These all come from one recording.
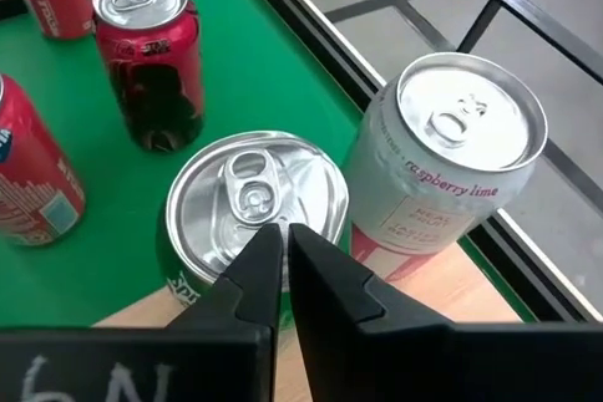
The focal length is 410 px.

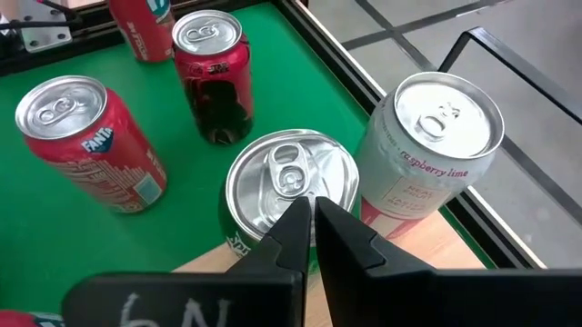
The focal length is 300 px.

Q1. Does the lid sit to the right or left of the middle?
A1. right

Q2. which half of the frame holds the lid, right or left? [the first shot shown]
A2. right

